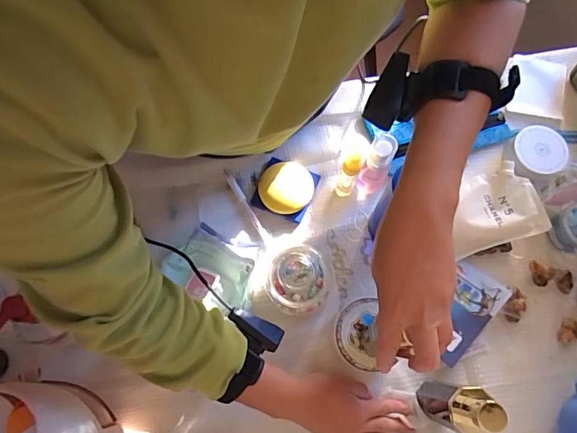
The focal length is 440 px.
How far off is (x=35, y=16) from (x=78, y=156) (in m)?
0.072

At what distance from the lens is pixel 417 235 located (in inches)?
13.25

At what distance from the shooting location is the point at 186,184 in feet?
2.173

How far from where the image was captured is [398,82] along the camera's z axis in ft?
1.270

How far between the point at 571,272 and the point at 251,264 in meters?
0.446

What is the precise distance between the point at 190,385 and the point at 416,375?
305mm

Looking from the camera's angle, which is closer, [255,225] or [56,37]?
[56,37]

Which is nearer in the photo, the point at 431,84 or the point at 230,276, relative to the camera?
the point at 431,84

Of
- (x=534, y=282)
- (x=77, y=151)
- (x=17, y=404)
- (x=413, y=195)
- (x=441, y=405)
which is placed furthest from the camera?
(x=534, y=282)

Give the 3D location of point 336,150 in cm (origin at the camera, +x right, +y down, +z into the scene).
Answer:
(7.4, -10.1, 66.8)

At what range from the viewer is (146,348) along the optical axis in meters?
0.391

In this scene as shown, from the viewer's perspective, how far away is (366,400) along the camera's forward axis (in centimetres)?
53.2

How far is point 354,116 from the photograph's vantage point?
682 mm

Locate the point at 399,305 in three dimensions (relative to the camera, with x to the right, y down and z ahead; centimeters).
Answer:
(8.9, 7.1, 34.6)

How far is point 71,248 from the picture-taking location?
11.20 inches

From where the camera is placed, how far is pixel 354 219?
0.638 metres

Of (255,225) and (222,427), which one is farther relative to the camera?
(255,225)

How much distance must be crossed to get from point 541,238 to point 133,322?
557 mm

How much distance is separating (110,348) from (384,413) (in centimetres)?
34.1

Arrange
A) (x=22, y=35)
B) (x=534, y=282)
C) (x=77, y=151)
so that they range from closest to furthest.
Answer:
1. (x=22, y=35)
2. (x=77, y=151)
3. (x=534, y=282)

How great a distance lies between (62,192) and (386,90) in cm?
27.6

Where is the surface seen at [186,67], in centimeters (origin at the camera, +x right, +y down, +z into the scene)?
(-5.9, -8.7, 25.5)

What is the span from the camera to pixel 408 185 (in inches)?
13.54
